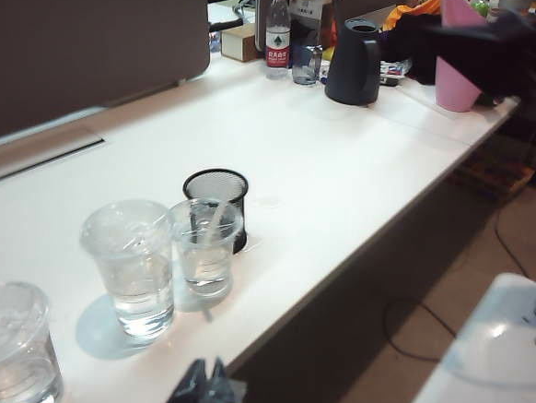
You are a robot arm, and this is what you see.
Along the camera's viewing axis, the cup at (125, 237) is 427 millimeters out.
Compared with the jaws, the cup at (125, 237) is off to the left.
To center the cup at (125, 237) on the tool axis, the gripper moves 119 millimeters left and 153 millimeters down.
